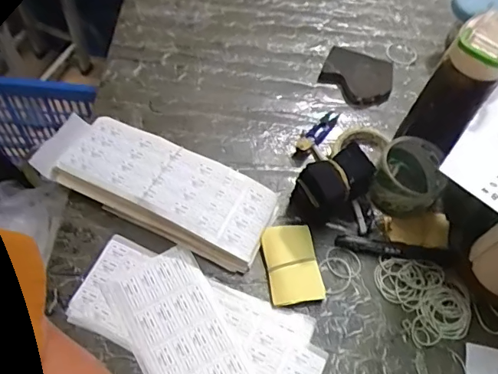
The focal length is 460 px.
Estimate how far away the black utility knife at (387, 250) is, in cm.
56.8
